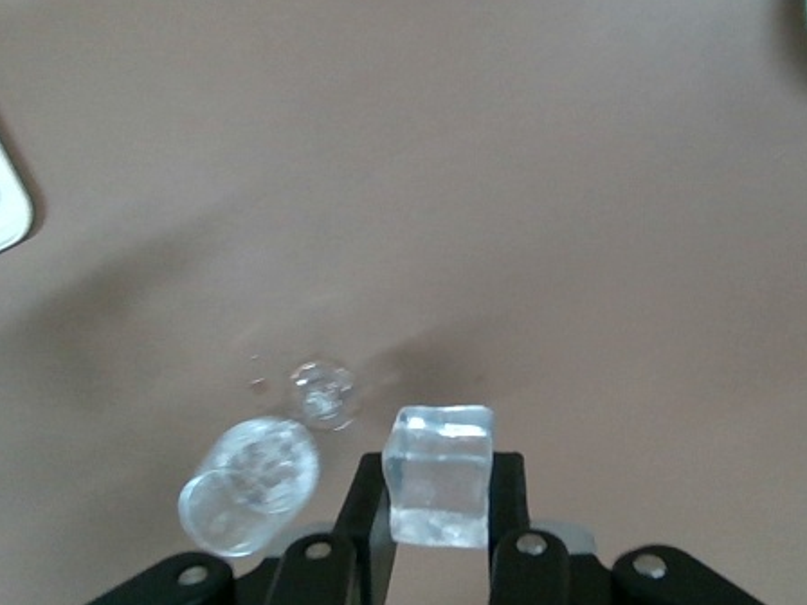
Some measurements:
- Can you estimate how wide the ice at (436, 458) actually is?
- 2.2 centimeters
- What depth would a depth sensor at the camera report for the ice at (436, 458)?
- 14.8 centimeters
